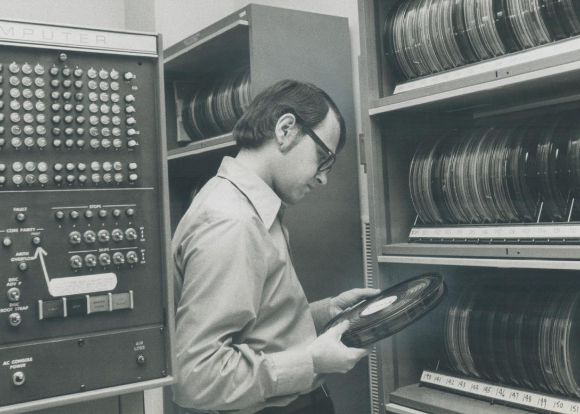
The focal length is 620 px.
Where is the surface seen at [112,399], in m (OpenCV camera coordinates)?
(-0.29, 0.31, 1.03)

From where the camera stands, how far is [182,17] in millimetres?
3035

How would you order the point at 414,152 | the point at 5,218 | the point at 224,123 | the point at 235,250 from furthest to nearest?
1. the point at 224,123
2. the point at 414,152
3. the point at 235,250
4. the point at 5,218

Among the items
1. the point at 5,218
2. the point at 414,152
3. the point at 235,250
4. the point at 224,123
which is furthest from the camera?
the point at 224,123

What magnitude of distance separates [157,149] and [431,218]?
1.01 meters

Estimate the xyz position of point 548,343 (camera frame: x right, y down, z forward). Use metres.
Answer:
(0.61, 0.32, 1.47)

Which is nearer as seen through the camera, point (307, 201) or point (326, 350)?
point (326, 350)

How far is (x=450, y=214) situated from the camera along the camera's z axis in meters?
1.73

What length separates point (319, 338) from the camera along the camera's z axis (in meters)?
1.42

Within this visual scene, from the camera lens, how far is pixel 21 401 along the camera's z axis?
88cm

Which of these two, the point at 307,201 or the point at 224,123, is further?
the point at 224,123

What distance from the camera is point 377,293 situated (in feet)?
5.65

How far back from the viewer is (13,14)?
289 centimetres

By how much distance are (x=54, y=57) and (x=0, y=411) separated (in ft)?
1.68

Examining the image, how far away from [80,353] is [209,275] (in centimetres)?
39

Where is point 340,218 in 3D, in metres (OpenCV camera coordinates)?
(0.18, 0.04, 2.19)

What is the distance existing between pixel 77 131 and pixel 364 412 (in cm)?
160

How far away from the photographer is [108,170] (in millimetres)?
964

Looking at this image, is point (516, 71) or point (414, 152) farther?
point (414, 152)

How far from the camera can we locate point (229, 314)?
49.9 inches

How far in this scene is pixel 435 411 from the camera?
1.62 m

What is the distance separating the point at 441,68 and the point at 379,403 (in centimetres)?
95

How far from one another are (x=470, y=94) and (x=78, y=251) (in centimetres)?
105
